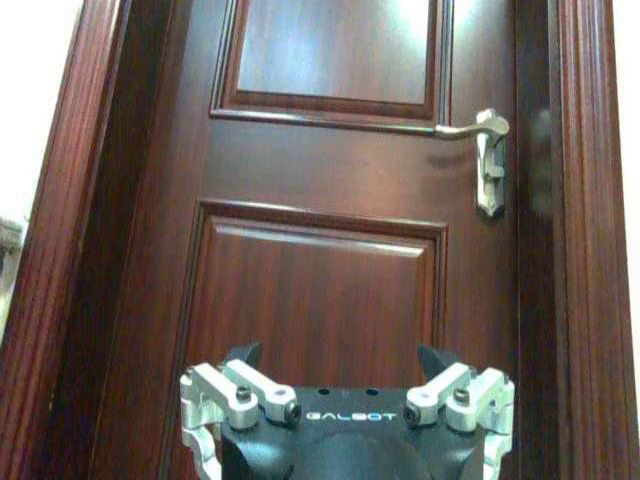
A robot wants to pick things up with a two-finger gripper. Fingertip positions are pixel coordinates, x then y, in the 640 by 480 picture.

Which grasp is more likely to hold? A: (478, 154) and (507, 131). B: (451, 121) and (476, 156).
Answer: B

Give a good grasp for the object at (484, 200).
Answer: [[460, 118], [471, 158]]

